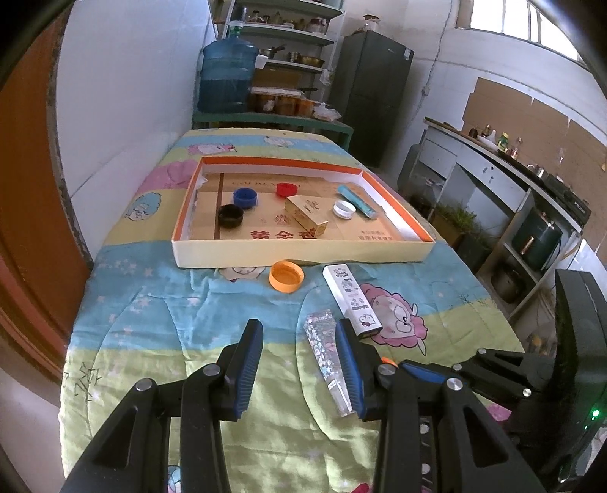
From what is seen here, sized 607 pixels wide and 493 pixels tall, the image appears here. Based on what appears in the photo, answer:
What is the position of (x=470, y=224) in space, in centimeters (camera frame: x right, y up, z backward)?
(102.5, 24.3, -111.6)

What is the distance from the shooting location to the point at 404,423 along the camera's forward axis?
0.051m

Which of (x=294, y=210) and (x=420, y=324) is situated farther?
(x=294, y=210)

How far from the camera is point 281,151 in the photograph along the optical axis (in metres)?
0.512

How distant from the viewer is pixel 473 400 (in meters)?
0.051

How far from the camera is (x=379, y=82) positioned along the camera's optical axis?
5.150 ft

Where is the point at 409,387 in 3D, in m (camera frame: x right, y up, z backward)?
(0.038, -0.042, -0.066)

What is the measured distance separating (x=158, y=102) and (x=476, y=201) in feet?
5.798

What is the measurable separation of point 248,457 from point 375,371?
0.326 feet

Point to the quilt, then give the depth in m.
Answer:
[159,322], 0.153 m

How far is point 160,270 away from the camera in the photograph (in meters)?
0.188

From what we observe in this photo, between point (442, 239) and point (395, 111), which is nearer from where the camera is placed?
point (442, 239)

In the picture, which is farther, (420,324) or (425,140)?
(425,140)

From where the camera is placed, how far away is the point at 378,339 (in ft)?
0.608

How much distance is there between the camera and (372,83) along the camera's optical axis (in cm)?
157.1

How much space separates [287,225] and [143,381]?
0.757 ft

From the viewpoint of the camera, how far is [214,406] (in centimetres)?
6.4

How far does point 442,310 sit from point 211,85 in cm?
117.6
